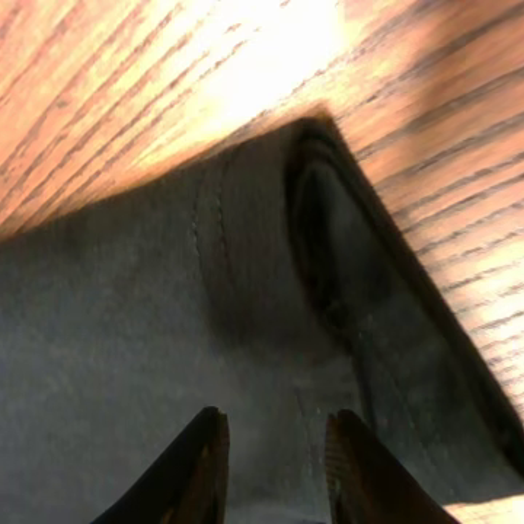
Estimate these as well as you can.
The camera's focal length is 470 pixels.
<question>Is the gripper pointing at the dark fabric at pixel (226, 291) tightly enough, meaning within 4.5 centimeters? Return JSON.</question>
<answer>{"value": true}</answer>
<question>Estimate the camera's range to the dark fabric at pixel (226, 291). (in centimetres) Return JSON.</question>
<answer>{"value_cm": 12.3}</answer>
